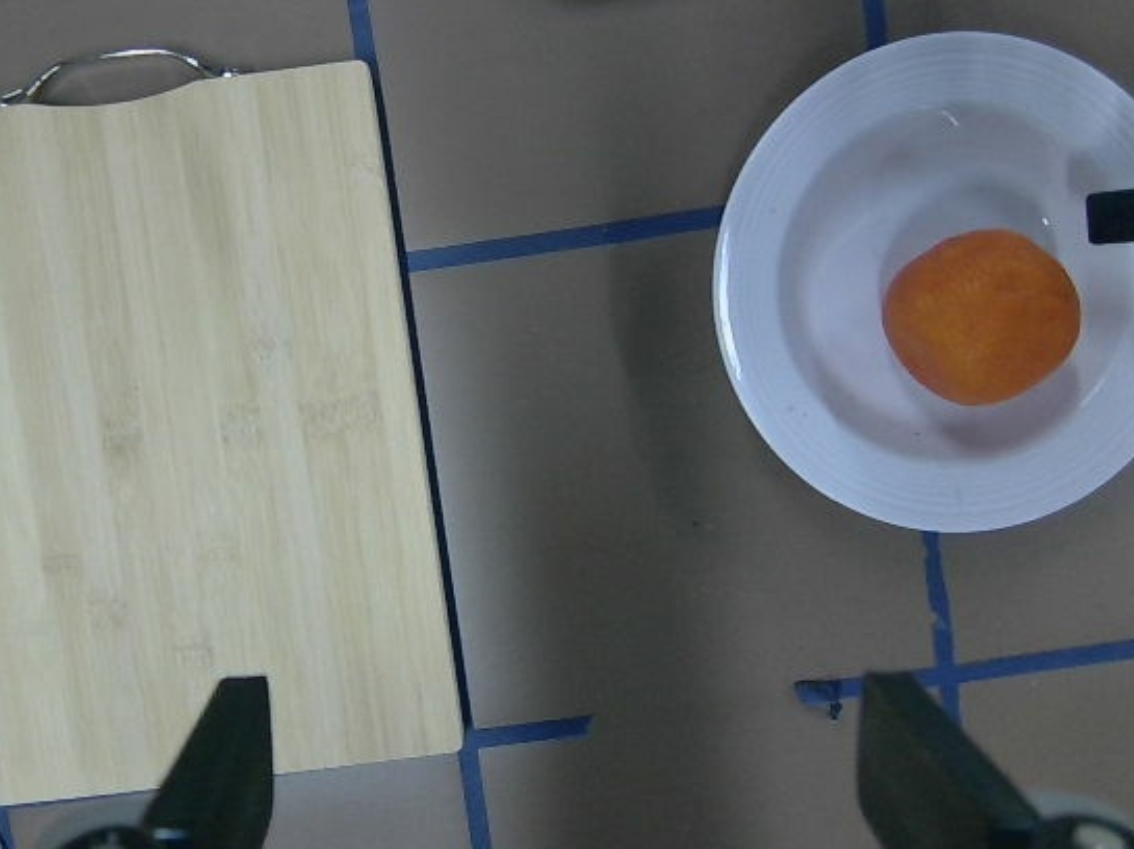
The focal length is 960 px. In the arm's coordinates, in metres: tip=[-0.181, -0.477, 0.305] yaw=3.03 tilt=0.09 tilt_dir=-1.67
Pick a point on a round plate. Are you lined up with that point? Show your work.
Round plate: pixel (941, 136)
Spot straight below the gripper: (514, 454)
Error right in the image ≈ 0.200 m
Error up in the image ≈ 0.146 m
Image right, in the arm's axes = (cos(yaw), sin(yaw)) = (cos(3.03), sin(3.03)) = (-0.994, 0.111)
Image up, in the arm's axes = (-sin(yaw), cos(yaw)) = (-0.111, -0.994)
Move = error right × image right + error up × image up = 0.200 × (-0.994, 0.111) + 0.146 × (-0.111, -0.994) = (-0.215, -0.123) m
Target = tip + move = (-0.181, -0.477) + (-0.215, -0.123) = (-0.396, -0.600) m
Distance to move = √((-0.215)² + (-0.123)²) = 0.248 m
Lined up (within 0.02 m)? 0.248 ≥ 0.02, so no
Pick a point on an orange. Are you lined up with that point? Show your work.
Orange: pixel (983, 313)
Spot straight below the gripper: (514, 454)
Error right in the image ≈ 0.195 m
Error up in the image ≈ 0.064 m
Image right, in the arm's axes = (cos(yaw), sin(yaw)) = (cos(3.03), sin(3.03)) = (-0.994, 0.111)
Image up, in the arm's axes = (-sin(yaw), cos(yaw)) = (-0.111, -0.994)
Move = error right × image right + error up × image up = 0.195 × (-0.994, 0.111) + 0.064 × (-0.111, -0.994) = (-0.201, -0.042) m
Target = tip + move = (-0.181, -0.477) + (-0.201, -0.042) = (-0.382, -0.519) m
Distance to move = √((-0.201)² + (-0.042)²) = 0.205 m
Lined up (within 0.02 m)? 0.205 ≥ 0.02, so no
